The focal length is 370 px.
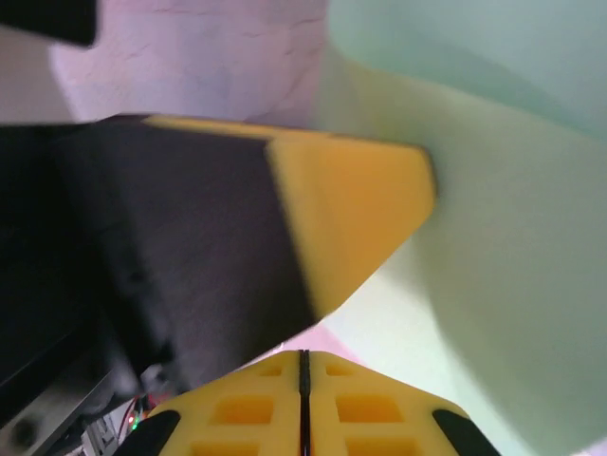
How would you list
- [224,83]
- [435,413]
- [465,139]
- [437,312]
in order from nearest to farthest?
[435,413] → [465,139] → [437,312] → [224,83]

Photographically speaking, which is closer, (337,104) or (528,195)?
(528,195)

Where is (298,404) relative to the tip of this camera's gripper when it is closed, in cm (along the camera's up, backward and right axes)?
(0.5, 2.8, -0.2)

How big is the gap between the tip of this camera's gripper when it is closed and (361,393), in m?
0.026

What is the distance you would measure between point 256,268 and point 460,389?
7.6 centimetres

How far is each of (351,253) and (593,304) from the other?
0.051 meters

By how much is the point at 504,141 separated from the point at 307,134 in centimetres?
4.3

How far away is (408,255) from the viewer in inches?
4.10

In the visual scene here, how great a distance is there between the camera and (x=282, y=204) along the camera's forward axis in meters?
0.066

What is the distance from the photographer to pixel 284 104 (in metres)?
0.120

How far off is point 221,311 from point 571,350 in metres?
0.076

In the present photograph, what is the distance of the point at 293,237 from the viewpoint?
67 millimetres

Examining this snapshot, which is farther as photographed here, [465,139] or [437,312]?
[437,312]

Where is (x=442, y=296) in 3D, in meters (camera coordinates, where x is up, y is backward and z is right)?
(-0.018, -0.100, 0.039)

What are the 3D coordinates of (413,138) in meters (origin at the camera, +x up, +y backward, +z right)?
(0.022, -0.092, 0.028)

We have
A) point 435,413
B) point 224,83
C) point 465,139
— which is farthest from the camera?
point 224,83

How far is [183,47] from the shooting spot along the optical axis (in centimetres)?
15.0

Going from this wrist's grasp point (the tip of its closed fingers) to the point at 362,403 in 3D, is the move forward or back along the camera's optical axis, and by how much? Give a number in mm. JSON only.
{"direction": "back", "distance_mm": 23}

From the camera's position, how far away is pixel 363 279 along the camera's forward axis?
0.240 ft

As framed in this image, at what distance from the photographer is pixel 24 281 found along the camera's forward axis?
2.73 inches

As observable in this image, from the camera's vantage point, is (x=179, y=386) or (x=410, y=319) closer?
(x=179, y=386)

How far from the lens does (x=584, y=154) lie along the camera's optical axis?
68 mm

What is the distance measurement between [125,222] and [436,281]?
0.078 m

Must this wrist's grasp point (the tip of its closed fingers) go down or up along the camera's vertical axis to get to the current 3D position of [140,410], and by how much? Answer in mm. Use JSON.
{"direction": "down", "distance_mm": 142}

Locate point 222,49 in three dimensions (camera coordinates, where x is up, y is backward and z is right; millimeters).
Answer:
(65, -133, -28)

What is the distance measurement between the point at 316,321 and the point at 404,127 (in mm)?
53

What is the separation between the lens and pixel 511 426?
0.321ft
